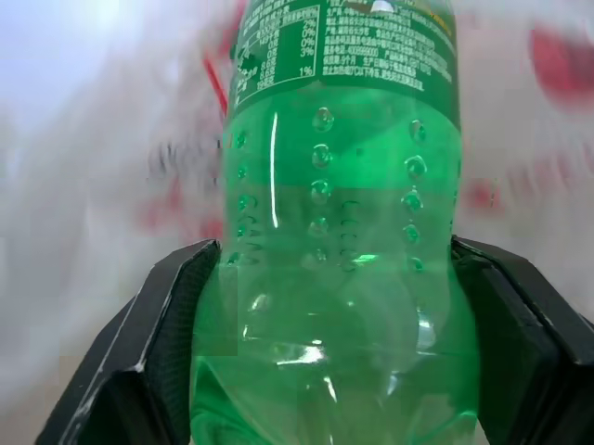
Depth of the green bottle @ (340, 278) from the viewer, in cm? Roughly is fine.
7 cm
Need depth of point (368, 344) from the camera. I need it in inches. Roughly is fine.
3 in
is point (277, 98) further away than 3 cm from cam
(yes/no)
Yes
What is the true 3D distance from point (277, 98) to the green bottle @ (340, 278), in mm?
39 mm
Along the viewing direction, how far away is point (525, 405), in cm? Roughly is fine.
6 cm
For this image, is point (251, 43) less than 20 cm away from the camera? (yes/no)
Yes
